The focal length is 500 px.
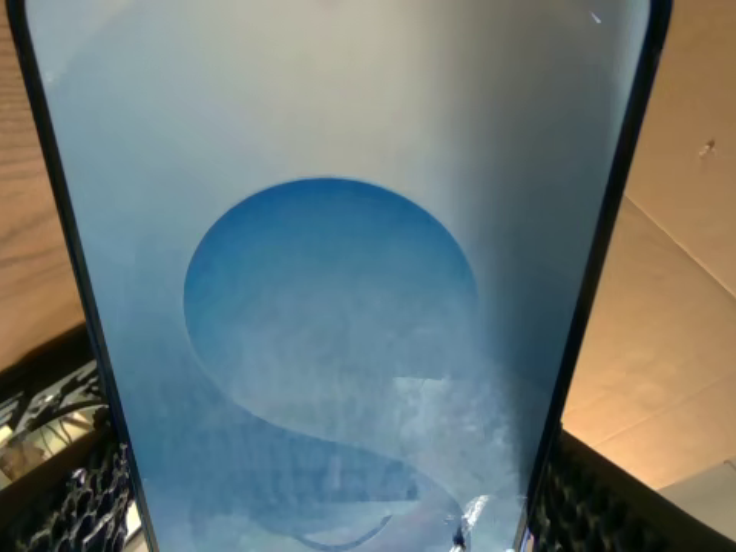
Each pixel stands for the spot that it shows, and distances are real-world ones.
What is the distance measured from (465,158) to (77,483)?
0.075 metres

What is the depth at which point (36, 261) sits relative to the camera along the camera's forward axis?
27.9 centimetres

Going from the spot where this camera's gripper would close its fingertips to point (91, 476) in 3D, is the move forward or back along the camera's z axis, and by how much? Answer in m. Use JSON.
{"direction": "back", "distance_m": 0.019}

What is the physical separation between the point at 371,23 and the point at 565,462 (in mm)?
71

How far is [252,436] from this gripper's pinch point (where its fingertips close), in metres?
0.016

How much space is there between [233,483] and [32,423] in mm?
410

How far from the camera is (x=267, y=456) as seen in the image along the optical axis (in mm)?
89

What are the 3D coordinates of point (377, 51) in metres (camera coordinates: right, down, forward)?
(0.001, -0.030, 0.066)

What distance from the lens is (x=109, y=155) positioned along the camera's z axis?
0.226 ft

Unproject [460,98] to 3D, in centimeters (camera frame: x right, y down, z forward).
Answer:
(1.3, -2.4, 6.9)

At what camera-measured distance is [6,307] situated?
29.1cm

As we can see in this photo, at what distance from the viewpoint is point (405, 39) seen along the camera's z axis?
0.066 meters

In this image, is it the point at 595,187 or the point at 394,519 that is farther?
the point at 394,519

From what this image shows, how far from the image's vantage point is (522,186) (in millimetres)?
74

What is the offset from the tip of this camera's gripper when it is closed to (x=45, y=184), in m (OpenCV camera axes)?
(-0.152, -0.079, 0.138)

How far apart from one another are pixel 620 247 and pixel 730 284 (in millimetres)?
157

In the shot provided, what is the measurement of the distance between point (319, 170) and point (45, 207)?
0.784ft

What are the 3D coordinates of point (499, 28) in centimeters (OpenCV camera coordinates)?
(1.7, -3.2, 6.6)

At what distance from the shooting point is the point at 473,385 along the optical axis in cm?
8.6

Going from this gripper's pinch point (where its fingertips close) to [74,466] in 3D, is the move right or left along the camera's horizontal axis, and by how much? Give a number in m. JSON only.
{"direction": "left", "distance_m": 0.037}

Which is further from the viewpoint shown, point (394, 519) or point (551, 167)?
point (394, 519)

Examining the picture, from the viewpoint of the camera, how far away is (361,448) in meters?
0.090

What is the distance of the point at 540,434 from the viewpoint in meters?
0.089

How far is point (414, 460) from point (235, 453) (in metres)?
0.033
